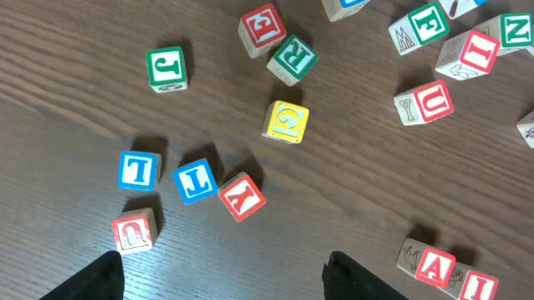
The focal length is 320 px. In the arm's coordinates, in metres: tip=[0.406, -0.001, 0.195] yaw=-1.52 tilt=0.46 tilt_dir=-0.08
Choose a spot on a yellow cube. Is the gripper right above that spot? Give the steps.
Yellow cube: pixel (288, 116)
Where the gripper would land: (206, 196)
Offset right in the image ≈ 0.068 m
Offset up in the image ≈ 0.068 m
Image right, in the arm's axes = (cos(yaw), sin(yaw)) = (cos(-1.52), sin(-1.52)) = (0.051, -0.999)
Image up, in the arm's axes = (-sin(yaw), cos(yaw)) = (0.999, 0.051)
Move = offset right × image right + offset up × image up = 0.068 × (0.051, -0.999) + 0.068 × (0.999, 0.051) = (0.071, -0.064) m
Goal = tip + move = (0.406, -0.001) + (0.071, -0.064) = (0.477, -0.065) m
Distance to move = √(0.071² + (-0.064)²) = 0.096 m
Lined up (within 0.02 m)? 0.096 ≥ 0.02, so no
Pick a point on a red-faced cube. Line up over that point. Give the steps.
Red-faced cube: pixel (242, 197)
Where the gripper would land: (206, 196)
Offset right in the image ≈ 0.029 m
Offset up in the image ≈ 0.000 m
Image right, in the arm's axes = (cos(yaw), sin(yaw)) = (cos(-1.52), sin(-1.52)) = (0.051, -0.999)
Image up, in the arm's axes = (-sin(yaw), cos(yaw)) = (0.999, 0.051)
Move = offset right × image right + offset up × image up = 0.029 × (0.051, -0.999) + 0.000 × (0.999, 0.051) = (0.001, -0.029) m
Goal = tip + move = (0.406, -0.001) + (0.001, -0.029) = (0.407, -0.030) m
Distance to move = √(0.001² + (-0.029)²) = 0.029 m
Lined up to begin with (within 0.02 m)? 0.029 ≥ 0.02, so no
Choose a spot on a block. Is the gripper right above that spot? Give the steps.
Block: pixel (262, 30)
Where the gripper would land: (206, 196)
Offset right in the image ≈ 0.043 m
Offset up in the image ≈ 0.138 m
Image right, in the arm's axes = (cos(yaw), sin(yaw)) = (cos(-1.52), sin(-1.52)) = (0.051, -0.999)
Image up, in the arm's axes = (-sin(yaw), cos(yaw)) = (0.999, 0.051)
Move = offset right × image right + offset up × image up = 0.043 × (0.051, -0.999) + 0.138 × (0.999, 0.051) = (0.140, -0.036) m
Goal = tip + move = (0.406, -0.001) + (0.140, -0.036) = (0.546, -0.037) m
Distance to move = √(0.140² + (-0.036)²) = 0.145 m
Lined up (within 0.02 m)? 0.145 ≥ 0.02, so no
